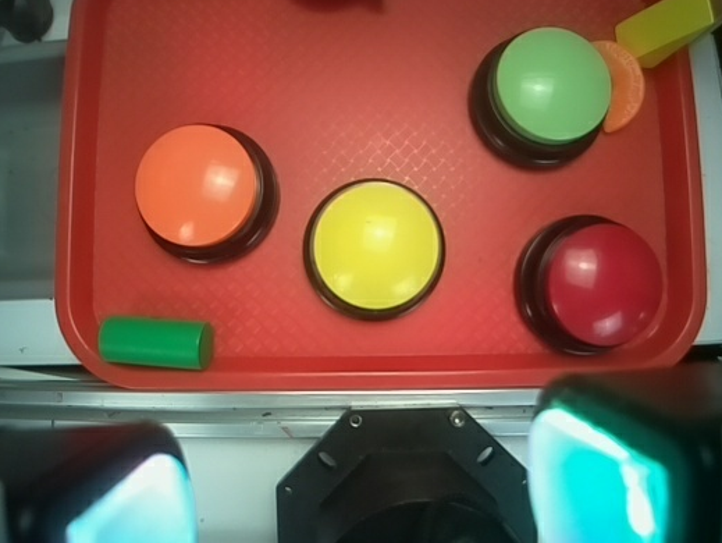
depth of pixel x=298, y=170
Looks like 300 mm.
From where this photo was taken, how far away is the orange button at x=198, y=185?
Somewhere near 257 mm.
Give the pixel coordinates of any tray.
x=361, y=54
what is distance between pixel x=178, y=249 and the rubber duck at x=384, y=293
I don't see a rubber duck.
